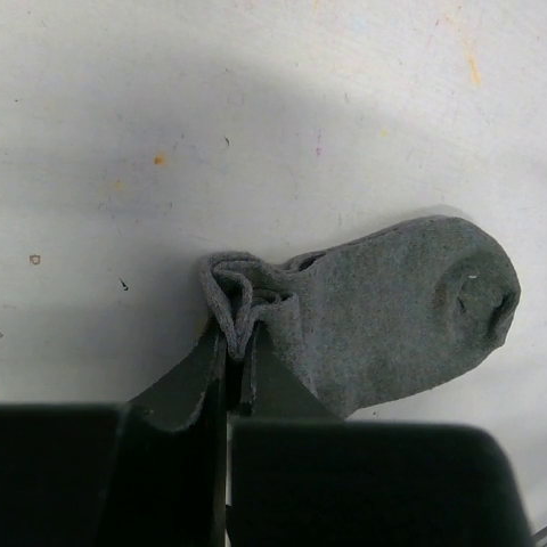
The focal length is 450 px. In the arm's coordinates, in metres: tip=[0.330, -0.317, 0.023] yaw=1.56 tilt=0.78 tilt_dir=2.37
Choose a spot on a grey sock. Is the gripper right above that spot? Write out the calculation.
Grey sock: at (377, 318)
Spot straight below the gripper: (224, 316)
Error right in the picture ~ 0.068 m
Error up in the picture ~ -0.013 m
Picture right, in the arm's axes = (cos(yaw), sin(yaw)) = (cos(1.56), sin(1.56)) = (0.011, 1.000)
Picture up, in the arm's axes = (-sin(yaw), cos(yaw)) = (-1.000, 0.011)
Move = error right * picture right + error up * picture up = 0.068 * (0.011, 1.000) + (-0.013) * (-1.000, 0.011) = (0.014, 0.068) m
Target = tip + move = (0.330, -0.317) + (0.014, 0.068) = (0.344, -0.249) m
Distance to move = sqrt(0.014**2 + 0.068**2) = 0.069 m
Lined up (within 0.02 m)? 0.069 >= 0.02, so no
